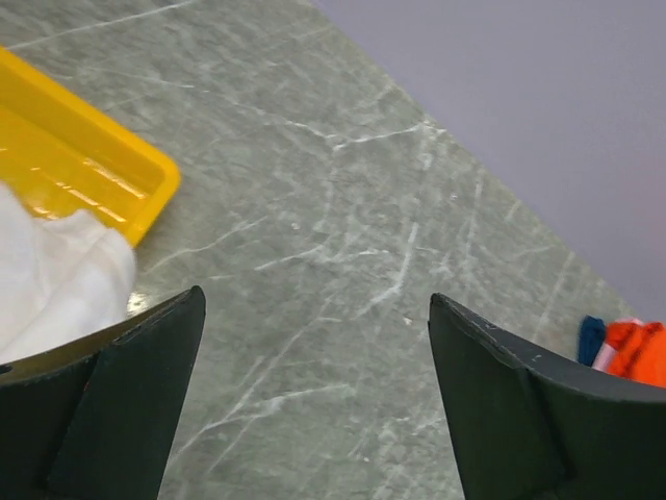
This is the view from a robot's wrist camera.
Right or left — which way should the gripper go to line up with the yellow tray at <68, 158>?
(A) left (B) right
A
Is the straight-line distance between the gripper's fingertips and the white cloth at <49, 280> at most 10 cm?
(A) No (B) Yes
A
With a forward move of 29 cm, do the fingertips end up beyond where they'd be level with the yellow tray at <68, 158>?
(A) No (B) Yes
B
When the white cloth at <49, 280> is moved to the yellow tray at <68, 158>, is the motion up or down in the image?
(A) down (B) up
B
